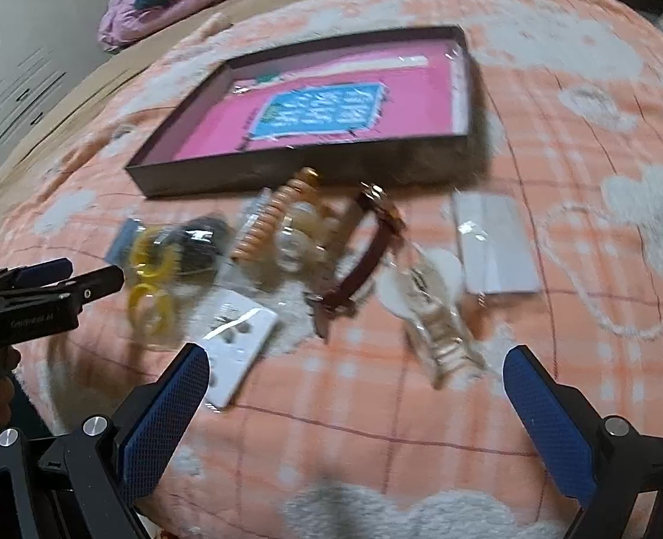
In the real scene, the brown strap @ x=366, y=262 and the earring card @ x=237, y=339 are separated by 85mm, point to point.
Relative to the camera, point x=66, y=324 sits at a depth of 158mm.
Of the two, point x=610, y=305 and the earring card @ x=237, y=339, the one nearest the camera is point x=610, y=305.
The distance from the camera to the brown strap @ x=366, y=262 is 201mm.
Point x=358, y=457 sits 155mm from the camera.
The 3D distance between point x=66, y=324 and point x=564, y=3 comes to 770mm.
Given point x=173, y=371 and point x=199, y=186, the farther one from the lens is point x=199, y=186.
